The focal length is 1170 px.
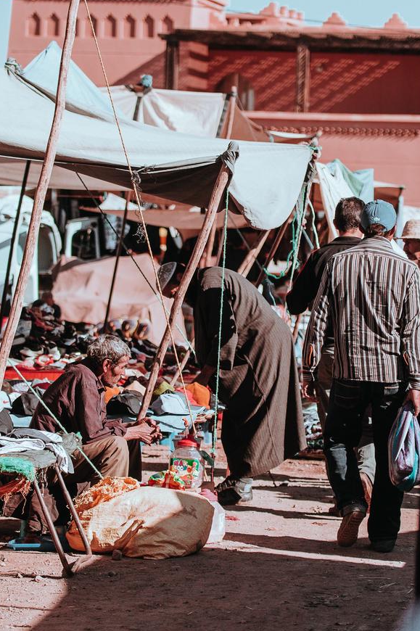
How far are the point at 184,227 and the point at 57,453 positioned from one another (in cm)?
966

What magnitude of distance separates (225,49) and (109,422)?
2304 cm

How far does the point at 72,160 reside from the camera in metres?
8.23

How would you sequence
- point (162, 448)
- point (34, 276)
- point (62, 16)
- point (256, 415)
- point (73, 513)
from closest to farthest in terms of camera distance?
point (73, 513), point (256, 415), point (162, 448), point (34, 276), point (62, 16)

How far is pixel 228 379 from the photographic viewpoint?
25.7 ft

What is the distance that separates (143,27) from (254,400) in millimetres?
22374

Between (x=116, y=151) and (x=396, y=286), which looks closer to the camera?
(x=396, y=286)

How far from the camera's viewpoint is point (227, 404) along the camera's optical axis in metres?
7.93

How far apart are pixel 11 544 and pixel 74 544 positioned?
0.37 m

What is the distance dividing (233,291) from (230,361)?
474 millimetres

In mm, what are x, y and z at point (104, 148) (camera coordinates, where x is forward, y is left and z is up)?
(8393, 762, 1205)

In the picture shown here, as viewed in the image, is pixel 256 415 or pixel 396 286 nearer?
pixel 396 286

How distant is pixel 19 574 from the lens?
6.09 m

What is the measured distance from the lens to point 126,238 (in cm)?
1624

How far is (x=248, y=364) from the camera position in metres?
7.83

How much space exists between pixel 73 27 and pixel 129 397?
9.90 ft

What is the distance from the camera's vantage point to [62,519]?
277 inches

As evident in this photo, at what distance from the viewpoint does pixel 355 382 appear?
6.64 metres

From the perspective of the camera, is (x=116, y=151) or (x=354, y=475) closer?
(x=354, y=475)

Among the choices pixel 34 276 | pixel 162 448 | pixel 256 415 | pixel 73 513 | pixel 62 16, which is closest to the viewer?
pixel 73 513

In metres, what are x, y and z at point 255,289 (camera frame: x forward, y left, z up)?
(7.87, -0.31, 0.18)

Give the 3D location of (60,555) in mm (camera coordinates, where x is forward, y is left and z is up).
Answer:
(5931, 740, -1191)

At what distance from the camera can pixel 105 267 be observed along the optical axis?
15122mm
